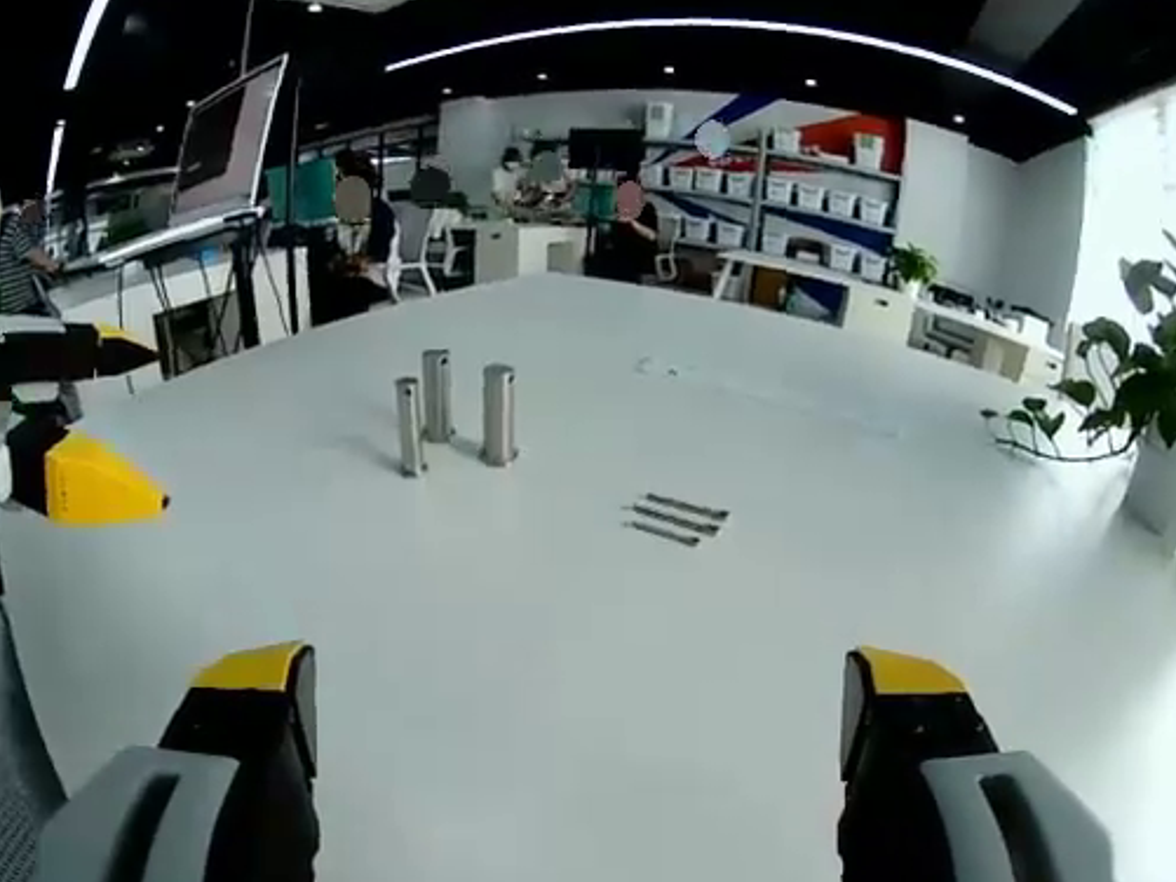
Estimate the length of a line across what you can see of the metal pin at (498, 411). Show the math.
Real span ≈ 6.7 cm
Opposite edges: (498, 364), (498, 465)
Span in pixels = 465 − 364 = 101 px
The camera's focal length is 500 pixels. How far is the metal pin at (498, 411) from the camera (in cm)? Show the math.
Depth = focal length × real span / span in pixels = 500 × 6.7 / 101 = 33.2 cm
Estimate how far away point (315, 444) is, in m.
0.336
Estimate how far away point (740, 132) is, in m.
4.485
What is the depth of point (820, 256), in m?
4.327
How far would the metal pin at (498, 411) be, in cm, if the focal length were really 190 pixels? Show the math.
Depth = focal length × real span / span in pixels = 190 × 6.7 / 101 = 12.6 cm
